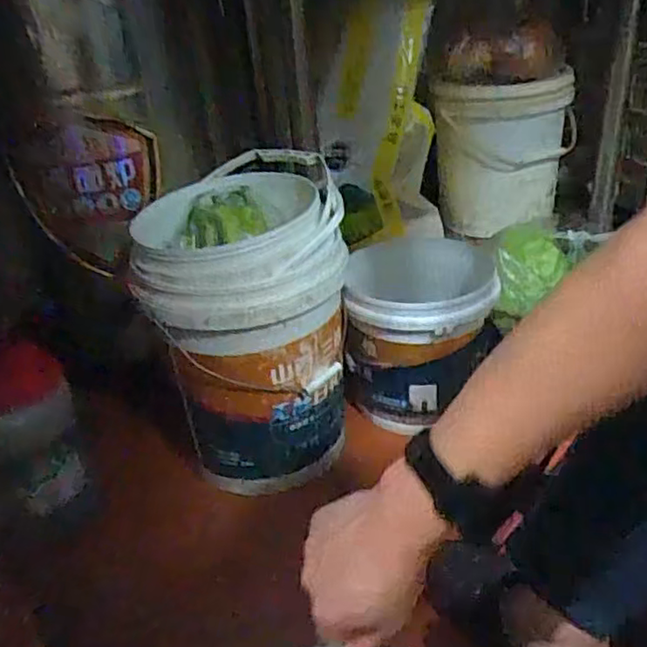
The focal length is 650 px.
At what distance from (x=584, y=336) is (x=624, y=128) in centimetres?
114.8

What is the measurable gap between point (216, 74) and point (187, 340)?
54.2 cm

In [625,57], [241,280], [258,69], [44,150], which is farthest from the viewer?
[625,57]

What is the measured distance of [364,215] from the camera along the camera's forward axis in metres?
1.214

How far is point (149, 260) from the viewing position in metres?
0.864

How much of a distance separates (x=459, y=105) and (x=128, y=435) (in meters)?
0.885

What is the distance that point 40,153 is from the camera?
941 mm

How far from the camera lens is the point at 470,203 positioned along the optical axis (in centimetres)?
139.2

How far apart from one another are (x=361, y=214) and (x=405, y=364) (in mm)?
310

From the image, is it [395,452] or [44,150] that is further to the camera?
[395,452]

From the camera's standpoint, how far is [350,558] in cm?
45.0

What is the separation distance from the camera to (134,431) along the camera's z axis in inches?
41.50

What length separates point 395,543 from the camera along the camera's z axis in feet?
1.416

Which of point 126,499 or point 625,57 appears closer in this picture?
point 126,499

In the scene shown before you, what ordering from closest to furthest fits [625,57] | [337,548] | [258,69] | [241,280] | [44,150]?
[337,548] → [241,280] → [44,150] → [258,69] → [625,57]

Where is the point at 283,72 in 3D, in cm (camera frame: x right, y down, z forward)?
(-7.3, -45.9, 119.5)

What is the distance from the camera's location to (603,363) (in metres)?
0.376

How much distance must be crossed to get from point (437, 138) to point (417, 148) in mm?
81

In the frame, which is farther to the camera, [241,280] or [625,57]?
[625,57]

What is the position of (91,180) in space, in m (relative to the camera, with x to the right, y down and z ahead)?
(-0.352, -0.217, 0.988)

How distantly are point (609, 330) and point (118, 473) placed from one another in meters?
0.832

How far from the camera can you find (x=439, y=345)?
1.038 meters

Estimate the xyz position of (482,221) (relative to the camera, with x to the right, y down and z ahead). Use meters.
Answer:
(0.346, -0.221, 1.420)
